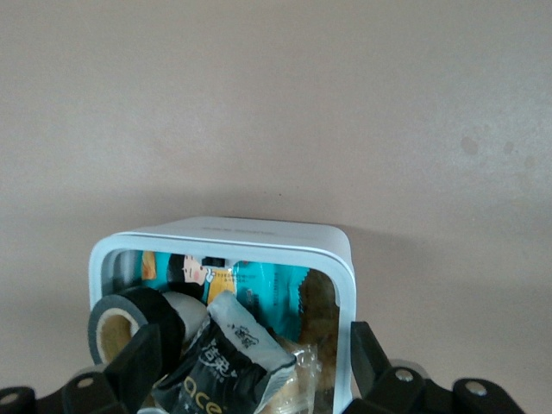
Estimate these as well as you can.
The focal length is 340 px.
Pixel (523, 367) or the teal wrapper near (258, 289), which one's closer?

The teal wrapper near (258, 289) is in front.

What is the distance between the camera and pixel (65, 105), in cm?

The camera is 32.0 cm from pixel (65, 105).

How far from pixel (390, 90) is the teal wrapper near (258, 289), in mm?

It's about 182 mm.

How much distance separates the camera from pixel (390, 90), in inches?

10.1 in or so.

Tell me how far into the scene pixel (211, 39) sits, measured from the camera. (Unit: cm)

28.3 cm, roughly.

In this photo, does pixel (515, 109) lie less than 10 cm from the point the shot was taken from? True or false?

false

